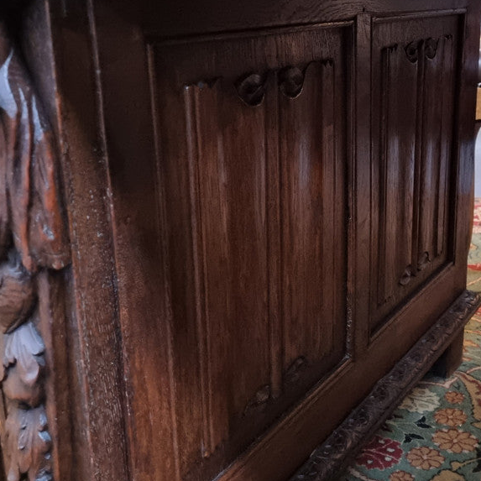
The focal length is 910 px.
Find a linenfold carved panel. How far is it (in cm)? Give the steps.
Position in the image: (252, 227)
Edges: (232, 460), (264, 34)
Span in the image = √((264 − 232)² + (460 − 34)²) = 427 px
Real span ≈ 43.9 cm
Distance = focal length × real span ÷ span in the image = 910 × 43.9 ÷ 427 = 93.6 cm
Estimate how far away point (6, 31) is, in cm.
72.4
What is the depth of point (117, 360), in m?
0.801
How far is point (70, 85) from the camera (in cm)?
74.0
